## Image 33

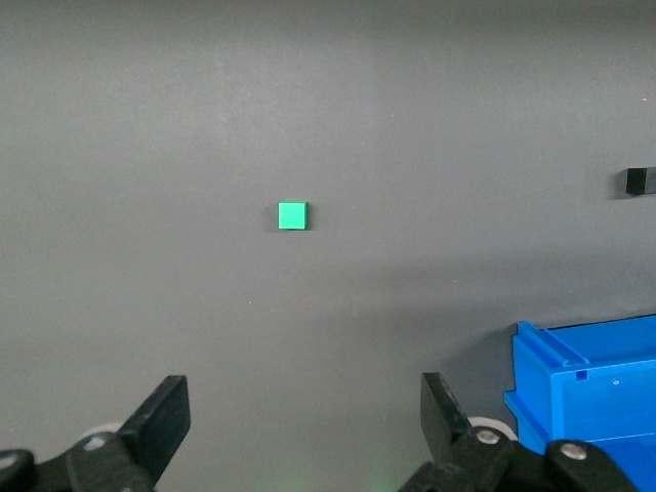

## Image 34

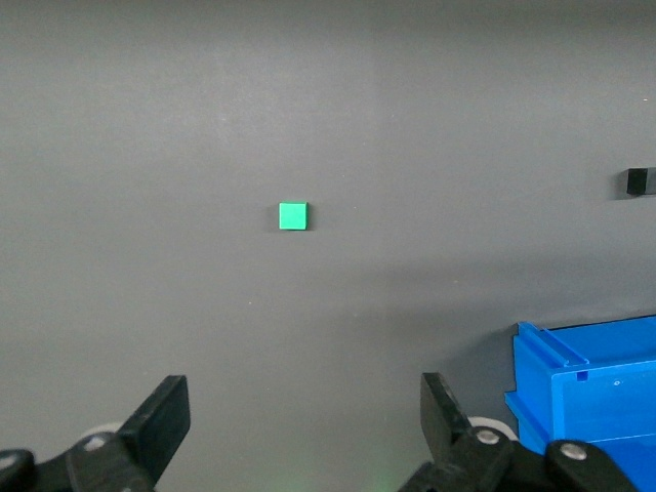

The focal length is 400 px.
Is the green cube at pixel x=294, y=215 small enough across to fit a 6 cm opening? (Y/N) Y
